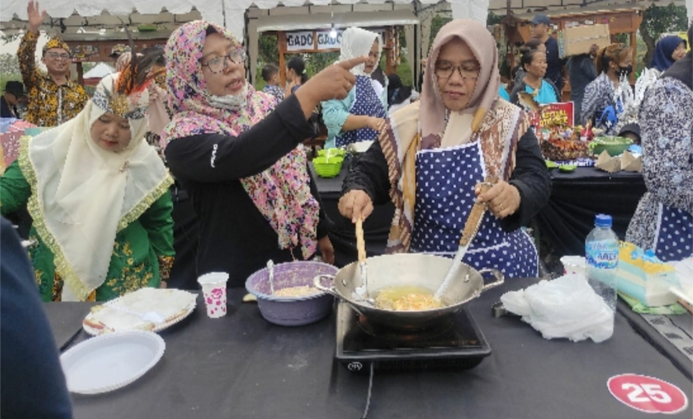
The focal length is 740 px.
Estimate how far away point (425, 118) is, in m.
2.18
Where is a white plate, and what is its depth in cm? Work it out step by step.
Pixel: (140, 305)
Opposite edges: (81, 323), (196, 299)
Size in pixels = sqrt((196 - 81)**2 + (323 - 299)**2) = 117 px
True size ~ 28.1 cm
Distance from the camera = focal length * true size / size in pixels = 740 * 28.1 / 117 = 177.7 cm
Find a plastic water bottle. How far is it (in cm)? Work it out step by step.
Pixel: (602, 259)
Opposite edges: (599, 214), (615, 312)
Size in pixels = sqrt((615 - 599)**2 + (312 - 214)**2) = 99 px
True size ~ 23.7 cm
Distance from the camera = focal length * true size / size in pixels = 740 * 23.7 / 99 = 177.2 cm
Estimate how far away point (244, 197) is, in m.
2.08
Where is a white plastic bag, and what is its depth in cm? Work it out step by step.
Pixel: (563, 308)
Opposite edges: (502, 296), (613, 321)
Size in pixels = sqrt((613 - 502)**2 + (321 - 296)**2) = 114 px
True size ~ 24.8 cm
Distance from the camera = focal length * true size / size in pixels = 740 * 24.8 / 114 = 161.0 cm
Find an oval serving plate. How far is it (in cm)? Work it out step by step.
Pixel: (110, 361)
Opposite edges: (66, 375), (165, 344)
Size in pixels = sqrt((165 - 66)**2 + (375 - 344)**2) = 104 px
True size ~ 22.4 cm
Distance from the camera = focal length * true size / size in pixels = 740 * 22.4 / 104 = 159.4 cm
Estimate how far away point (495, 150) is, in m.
2.10
